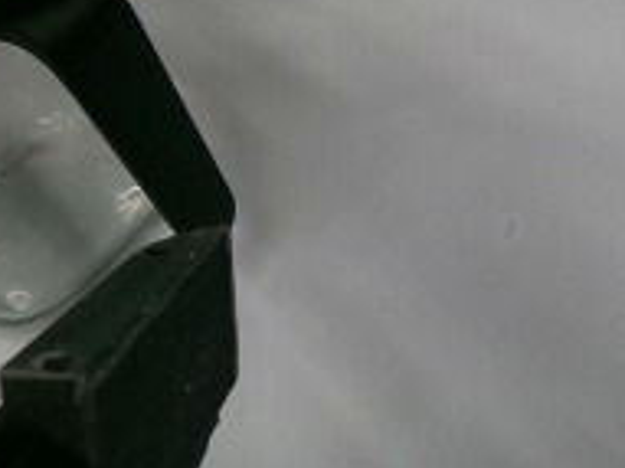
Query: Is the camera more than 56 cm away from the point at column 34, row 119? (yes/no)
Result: no
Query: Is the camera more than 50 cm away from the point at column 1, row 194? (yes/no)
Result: no
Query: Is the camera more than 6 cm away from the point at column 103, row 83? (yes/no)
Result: yes
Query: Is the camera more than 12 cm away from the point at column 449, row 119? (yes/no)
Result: yes
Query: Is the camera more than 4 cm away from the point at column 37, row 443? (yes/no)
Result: yes
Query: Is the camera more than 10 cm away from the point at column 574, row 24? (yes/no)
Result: yes
